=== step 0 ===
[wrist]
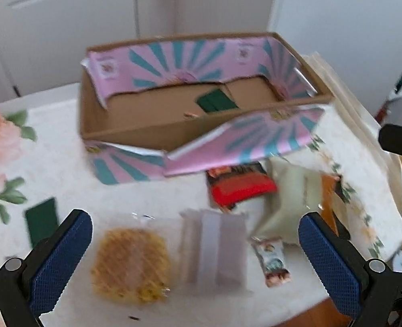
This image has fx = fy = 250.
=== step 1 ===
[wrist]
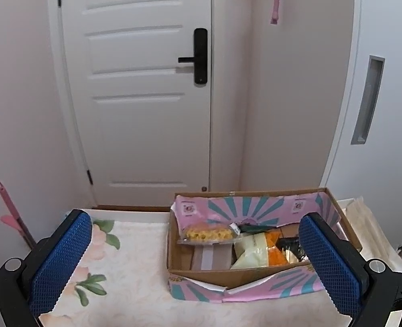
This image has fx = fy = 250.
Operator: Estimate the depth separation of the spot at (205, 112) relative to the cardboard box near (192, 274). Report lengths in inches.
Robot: 36.4 in
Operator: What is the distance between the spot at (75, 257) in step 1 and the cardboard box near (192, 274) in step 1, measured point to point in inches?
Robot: 10.3 in
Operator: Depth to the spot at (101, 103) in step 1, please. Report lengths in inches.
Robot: 46.7 in
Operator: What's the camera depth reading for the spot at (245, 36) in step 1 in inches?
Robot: 40.7 in
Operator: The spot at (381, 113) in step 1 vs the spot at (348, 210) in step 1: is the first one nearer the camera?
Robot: Yep
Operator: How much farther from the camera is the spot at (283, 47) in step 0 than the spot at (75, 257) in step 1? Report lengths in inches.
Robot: 10.5 in
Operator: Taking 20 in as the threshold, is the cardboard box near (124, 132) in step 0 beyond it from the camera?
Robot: Nope
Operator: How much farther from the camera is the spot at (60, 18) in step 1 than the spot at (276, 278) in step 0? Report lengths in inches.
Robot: 26.1 in
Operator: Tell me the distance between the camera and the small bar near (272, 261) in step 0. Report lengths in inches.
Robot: 10.1 in
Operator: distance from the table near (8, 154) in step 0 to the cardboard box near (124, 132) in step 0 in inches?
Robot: 10.1 in
